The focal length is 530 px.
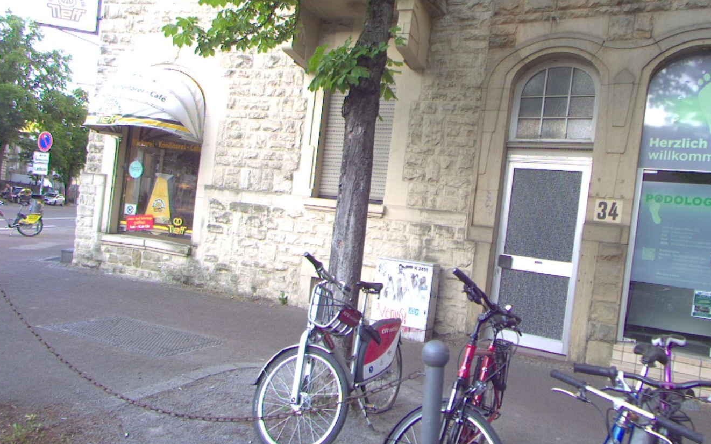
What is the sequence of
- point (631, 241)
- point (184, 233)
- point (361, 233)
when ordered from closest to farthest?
1. point (361, 233)
2. point (631, 241)
3. point (184, 233)

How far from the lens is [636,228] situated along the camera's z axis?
6105 mm

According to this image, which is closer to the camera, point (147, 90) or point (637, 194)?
point (637, 194)

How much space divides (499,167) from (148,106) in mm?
5257

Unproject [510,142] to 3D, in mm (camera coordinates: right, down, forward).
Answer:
(2019, -991, 6872)

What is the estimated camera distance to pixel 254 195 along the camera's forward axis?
28.0 ft

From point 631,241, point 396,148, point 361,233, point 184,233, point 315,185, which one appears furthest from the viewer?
point 184,233

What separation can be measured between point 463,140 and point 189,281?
4.98 metres

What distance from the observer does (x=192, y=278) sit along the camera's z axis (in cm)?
886

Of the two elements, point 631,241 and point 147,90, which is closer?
point 631,241

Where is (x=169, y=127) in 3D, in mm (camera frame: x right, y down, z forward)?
(-2858, -1398, 8409)

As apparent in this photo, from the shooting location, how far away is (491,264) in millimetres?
6806

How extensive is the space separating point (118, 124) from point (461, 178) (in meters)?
5.11

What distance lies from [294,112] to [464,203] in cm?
307

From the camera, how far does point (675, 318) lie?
293 inches

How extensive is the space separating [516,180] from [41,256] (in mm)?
10001

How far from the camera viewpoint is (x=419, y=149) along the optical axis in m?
7.37

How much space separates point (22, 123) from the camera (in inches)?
1888

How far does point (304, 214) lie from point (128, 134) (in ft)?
12.9

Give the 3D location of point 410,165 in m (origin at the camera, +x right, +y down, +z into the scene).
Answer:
(0.77, -0.75, 7.41)

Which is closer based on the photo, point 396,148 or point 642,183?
point 642,183

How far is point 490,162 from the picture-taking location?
22.7 ft

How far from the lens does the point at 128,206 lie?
996 cm
